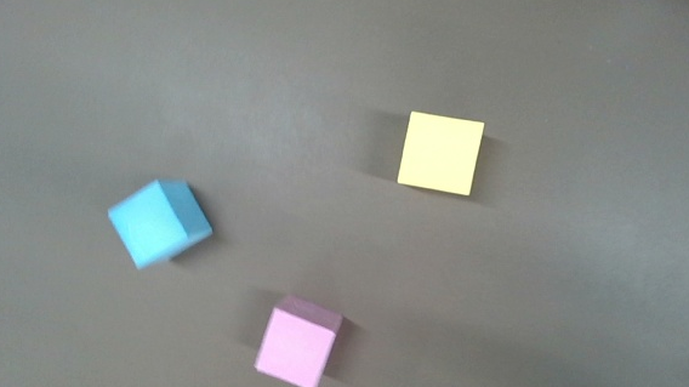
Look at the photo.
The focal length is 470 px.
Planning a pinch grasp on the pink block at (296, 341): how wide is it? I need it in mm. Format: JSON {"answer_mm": 64}
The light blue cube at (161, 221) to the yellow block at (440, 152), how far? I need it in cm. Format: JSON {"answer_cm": 25.8}
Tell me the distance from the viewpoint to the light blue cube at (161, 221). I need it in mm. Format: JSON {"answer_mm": 434}
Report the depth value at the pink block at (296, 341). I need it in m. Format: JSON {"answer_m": 0.433}
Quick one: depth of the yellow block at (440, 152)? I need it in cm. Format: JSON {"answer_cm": 39.1}
